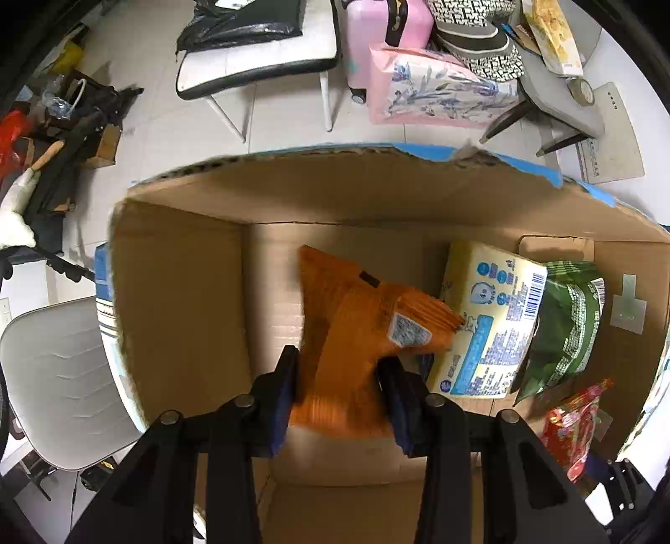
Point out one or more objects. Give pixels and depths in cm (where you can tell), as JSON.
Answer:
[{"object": "pink floral package", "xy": [435, 87], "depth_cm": 54.5}, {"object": "grey chair", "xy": [55, 376]}, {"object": "orange soft pack", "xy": [356, 330], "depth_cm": 9.0}, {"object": "yellow-and-blue tissue pack", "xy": [490, 317], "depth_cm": 12.3}, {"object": "pink suitcase", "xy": [377, 37]}, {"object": "open cardboard box", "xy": [180, 293], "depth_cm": 9.8}]

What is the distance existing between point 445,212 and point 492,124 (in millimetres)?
987

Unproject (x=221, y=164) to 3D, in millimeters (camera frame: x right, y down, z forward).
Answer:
(-29, -30, 55)

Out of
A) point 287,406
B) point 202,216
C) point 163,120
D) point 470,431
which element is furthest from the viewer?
point 163,120

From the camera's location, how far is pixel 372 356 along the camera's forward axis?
0.09 m

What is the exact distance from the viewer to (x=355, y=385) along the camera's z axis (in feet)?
0.30

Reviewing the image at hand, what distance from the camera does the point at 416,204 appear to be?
106mm

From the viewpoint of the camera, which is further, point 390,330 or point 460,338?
point 460,338

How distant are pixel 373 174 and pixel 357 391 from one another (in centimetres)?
7.5

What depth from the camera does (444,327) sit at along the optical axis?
0.297 feet

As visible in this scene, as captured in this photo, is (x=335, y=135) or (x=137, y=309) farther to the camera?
(x=335, y=135)

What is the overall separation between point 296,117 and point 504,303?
0.99m

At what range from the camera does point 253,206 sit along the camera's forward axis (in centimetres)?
10.5

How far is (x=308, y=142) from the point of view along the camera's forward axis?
84.5 cm

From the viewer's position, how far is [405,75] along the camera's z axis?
506mm

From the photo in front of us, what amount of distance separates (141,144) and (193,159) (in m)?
0.40

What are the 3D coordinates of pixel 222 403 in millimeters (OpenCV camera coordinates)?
(-68, 70, 128)

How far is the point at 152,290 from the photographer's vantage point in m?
0.08
